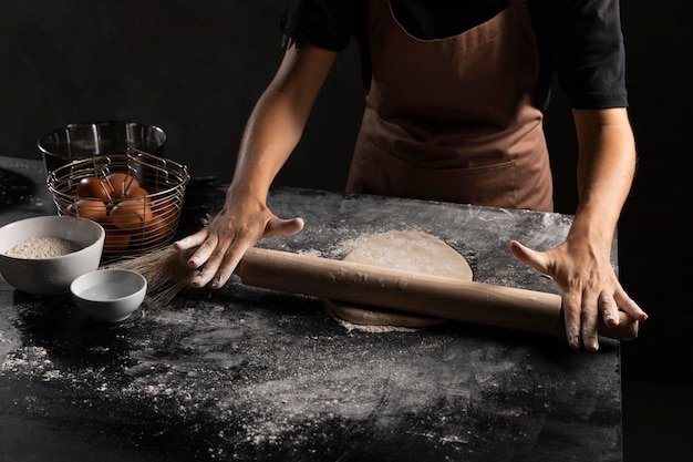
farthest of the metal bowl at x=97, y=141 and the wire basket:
The metal bowl
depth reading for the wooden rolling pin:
1.53 m
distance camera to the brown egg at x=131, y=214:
1.67 m
